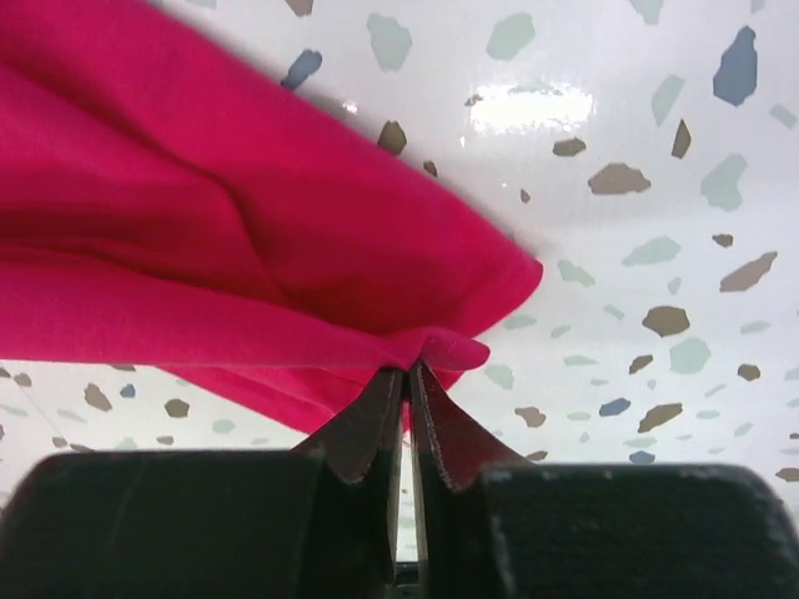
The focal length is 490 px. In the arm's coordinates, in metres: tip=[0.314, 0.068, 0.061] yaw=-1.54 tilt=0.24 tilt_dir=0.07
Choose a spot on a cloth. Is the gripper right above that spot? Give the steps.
Cloth: pixel (201, 227)
Spot straight below the gripper: (407, 285)
Error right in the picture ≈ -0.069 m
Error up in the picture ≈ 0.026 m
Picture right, in the arm's axes = (cos(yaw), sin(yaw)) = (cos(-1.54), sin(-1.54)) = (0.031, -1.000)
Picture up, in the arm's axes = (-sin(yaw), cos(yaw)) = (1.000, 0.031)
Move = error right · picture right + error up · picture up = -0.069 · (0.031, -1.000) + 0.026 · (1.000, 0.031) = (0.024, 0.070) m
Goal = tip + move = (0.314, 0.068) + (0.024, 0.070) = (0.338, 0.138) m
Length of the move = √(0.024² + 0.070²) = 0.074 m
Lined up (within 0.02 m)? 0.074 ≥ 0.02, so no
